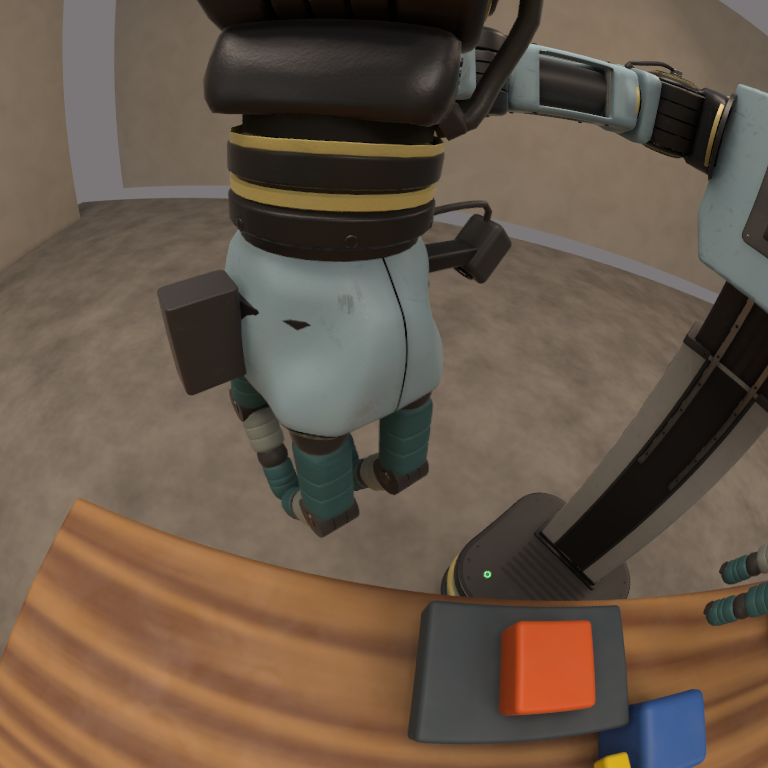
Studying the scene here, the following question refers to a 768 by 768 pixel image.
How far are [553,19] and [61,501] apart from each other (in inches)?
188.81

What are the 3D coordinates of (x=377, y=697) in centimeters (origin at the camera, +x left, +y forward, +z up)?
(0.4, 19.5, -20.0)

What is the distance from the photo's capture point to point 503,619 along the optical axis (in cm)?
20.2

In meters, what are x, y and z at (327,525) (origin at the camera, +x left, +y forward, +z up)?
(0.021, 0.140, -0.053)

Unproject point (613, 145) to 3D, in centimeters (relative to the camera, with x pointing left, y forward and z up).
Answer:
(-230.8, 296.0, 239.8)

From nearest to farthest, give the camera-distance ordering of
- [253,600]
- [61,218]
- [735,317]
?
1. [253,600]
2. [735,317]
3. [61,218]

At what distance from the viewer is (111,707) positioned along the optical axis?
5.89 inches

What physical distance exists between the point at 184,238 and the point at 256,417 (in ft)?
10.15

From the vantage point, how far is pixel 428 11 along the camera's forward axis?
5.4cm

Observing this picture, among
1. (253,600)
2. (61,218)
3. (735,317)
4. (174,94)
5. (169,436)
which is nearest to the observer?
(253,600)

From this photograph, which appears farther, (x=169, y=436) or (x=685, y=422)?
(x=169, y=436)

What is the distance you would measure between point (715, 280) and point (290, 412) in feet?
18.52

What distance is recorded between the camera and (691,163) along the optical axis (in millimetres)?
306

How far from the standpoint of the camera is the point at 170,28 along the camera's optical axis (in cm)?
250.2

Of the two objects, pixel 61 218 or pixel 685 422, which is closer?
pixel 685 422

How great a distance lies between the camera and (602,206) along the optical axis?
3.42 m

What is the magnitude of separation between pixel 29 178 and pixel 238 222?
4.18 m

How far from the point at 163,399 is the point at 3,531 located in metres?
0.88

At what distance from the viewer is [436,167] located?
8.7 centimetres

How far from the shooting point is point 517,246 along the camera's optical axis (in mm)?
3220

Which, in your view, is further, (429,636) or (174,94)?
(174,94)

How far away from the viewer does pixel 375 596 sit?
0.25 meters

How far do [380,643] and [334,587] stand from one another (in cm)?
5.2
